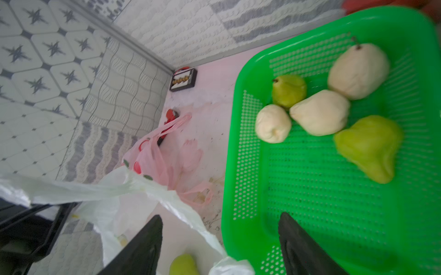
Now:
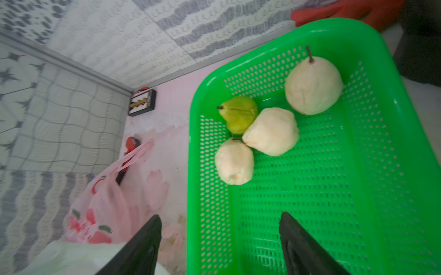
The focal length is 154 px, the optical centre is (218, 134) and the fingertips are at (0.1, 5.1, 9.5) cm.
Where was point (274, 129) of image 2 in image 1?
[323, 111]
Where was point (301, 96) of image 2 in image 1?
[346, 80]
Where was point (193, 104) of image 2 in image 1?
[238, 79]
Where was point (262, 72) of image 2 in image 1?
[307, 56]
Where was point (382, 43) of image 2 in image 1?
[433, 36]
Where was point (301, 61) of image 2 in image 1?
[347, 47]
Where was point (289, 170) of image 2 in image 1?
[319, 146]
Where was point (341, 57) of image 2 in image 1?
[390, 45]
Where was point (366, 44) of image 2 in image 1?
[417, 32]
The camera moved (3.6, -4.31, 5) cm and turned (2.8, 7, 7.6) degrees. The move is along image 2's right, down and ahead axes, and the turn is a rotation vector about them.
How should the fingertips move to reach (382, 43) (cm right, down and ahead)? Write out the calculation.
Match in image 1: (433, 36)
Lens distortion: small, but non-square pixels can throw off triangulation
Depth ≈ 15.5 cm
Right of the camera ≈ 16.6 cm
Down from the camera ≈ -8.5 cm
From the fingertips = (right, down, depth) - fingertips = (16.6, -8.5, 15.5) - (0.1, 5.1, 9.5) = (16.5, -13.6, 6.0) cm
Between the fingers? no
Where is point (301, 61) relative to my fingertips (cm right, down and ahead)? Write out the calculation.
Match in image 1: (347, 47)
Lens distortion: small
With the camera's turn undone = (347, 47) rotated by (-2.8, -7, -7.6) degrees = (305, 50)
Disparity in y = 50 - 61 = -11 px
Pixels from centre = 50 - 134 = -84 px
Depth = (focal length × move down - pixels from centre × move ahead) / disparity = (154 × (-4.31) - (-84) × 5) / (-11) = (-663.74 - (-420)) / (-11) = -243.74 / (-11) = 22.2 cm
Right of the camera ≈ 11.9 cm
Down from the camera ≈ -9.8 cm
From the fingertips = (right, down, depth) - fingertips = (11.9, -9.8, 22.2) - (0.1, 5.1, 9.5) = (11.8, -14.9, 12.7) cm
Between the fingers? no
